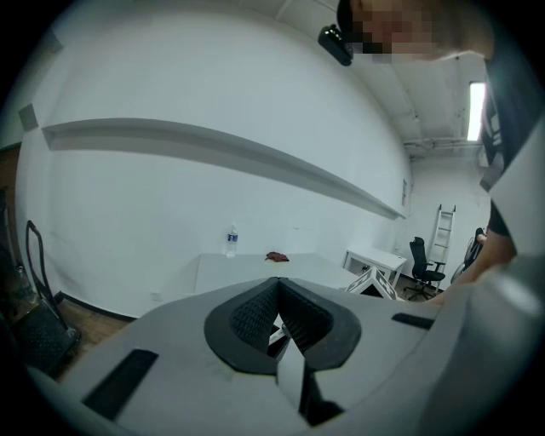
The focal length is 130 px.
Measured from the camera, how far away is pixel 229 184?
693 mm

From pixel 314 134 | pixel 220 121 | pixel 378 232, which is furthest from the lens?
pixel 378 232

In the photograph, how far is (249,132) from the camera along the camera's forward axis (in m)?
0.558

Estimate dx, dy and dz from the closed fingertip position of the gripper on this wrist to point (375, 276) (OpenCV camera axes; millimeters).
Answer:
(137, 31, 34)

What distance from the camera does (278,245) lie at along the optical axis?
915 mm

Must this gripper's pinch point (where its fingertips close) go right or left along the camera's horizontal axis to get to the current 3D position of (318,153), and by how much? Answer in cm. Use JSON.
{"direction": "right", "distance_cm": 28.9}

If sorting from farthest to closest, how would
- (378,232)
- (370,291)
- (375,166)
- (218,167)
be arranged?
(378,232), (375,166), (218,167), (370,291)

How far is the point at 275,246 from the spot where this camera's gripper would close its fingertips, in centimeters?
81.3

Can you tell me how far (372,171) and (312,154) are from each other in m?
0.872

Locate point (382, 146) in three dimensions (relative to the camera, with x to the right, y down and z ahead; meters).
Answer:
(1.355, -0.880, 1.187)

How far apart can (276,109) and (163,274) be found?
46.10 inches

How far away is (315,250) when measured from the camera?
1.081 m

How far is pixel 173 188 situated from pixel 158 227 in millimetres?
229

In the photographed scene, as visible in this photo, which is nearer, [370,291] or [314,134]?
[370,291]

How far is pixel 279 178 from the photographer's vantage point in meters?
0.818

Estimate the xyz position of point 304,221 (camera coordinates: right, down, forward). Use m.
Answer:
(0.238, 0.038, 0.970)

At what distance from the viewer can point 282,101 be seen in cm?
59.9

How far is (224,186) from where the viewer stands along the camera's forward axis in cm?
68.4

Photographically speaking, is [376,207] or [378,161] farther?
[376,207]

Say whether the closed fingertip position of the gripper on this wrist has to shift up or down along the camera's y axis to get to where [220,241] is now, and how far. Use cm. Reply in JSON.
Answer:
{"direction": "down", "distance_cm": 9.5}

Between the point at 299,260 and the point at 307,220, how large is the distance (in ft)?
1.025

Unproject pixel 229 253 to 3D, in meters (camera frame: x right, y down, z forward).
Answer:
(-0.272, 0.227, 0.757)

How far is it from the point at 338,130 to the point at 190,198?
1.123 metres

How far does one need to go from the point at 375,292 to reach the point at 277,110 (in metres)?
0.848

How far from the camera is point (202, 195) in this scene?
64.0 centimetres

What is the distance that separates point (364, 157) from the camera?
1.006 m

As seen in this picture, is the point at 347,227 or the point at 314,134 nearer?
the point at 314,134
